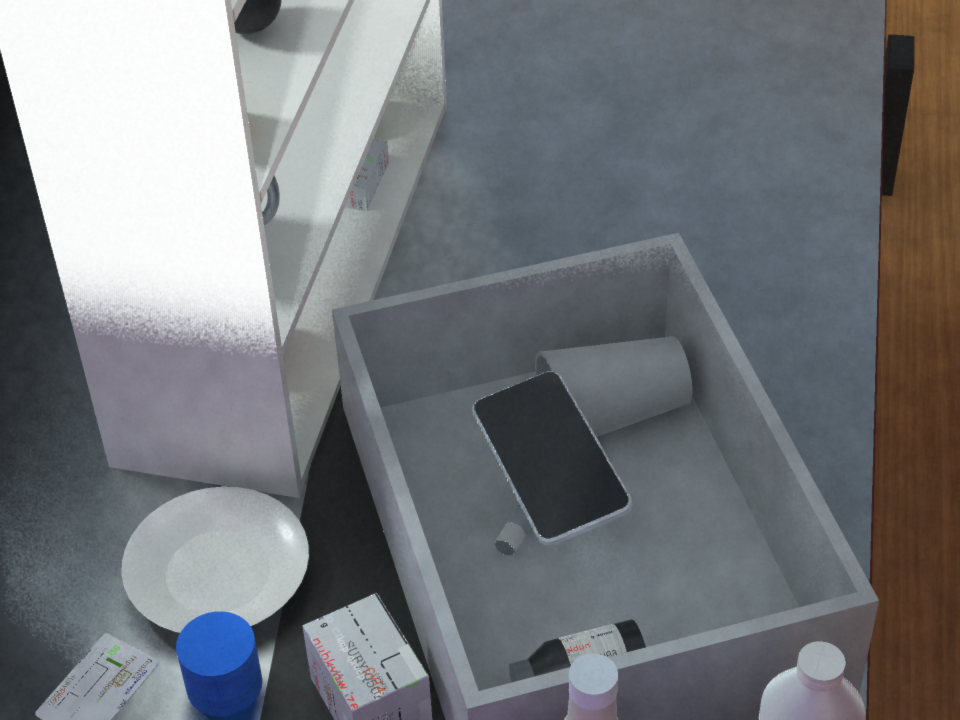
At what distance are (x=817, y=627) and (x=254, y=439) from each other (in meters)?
0.476

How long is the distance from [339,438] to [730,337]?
0.343m

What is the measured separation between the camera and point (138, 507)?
155.5 centimetres

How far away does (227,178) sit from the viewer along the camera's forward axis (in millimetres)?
1312

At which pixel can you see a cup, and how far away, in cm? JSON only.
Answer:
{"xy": [622, 380], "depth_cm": 153.8}

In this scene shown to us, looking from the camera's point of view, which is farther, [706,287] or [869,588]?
[706,287]

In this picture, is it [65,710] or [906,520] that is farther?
[906,520]

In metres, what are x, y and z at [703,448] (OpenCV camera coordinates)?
(0.187, 0.074, 1.578)

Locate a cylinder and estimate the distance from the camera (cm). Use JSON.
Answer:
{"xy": [219, 663], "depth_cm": 138.2}

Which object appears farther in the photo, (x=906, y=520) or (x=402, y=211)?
(x=906, y=520)

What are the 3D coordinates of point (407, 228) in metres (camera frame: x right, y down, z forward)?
(-0.068, -0.124, 1.782)

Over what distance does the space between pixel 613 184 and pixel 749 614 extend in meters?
0.518

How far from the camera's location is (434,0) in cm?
180.2

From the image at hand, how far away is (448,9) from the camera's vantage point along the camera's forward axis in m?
2.020

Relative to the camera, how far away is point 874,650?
2.342 meters

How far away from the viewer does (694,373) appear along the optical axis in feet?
5.241

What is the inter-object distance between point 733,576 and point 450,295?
1.057ft

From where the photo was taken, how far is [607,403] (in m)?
1.535

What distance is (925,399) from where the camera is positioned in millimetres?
2629
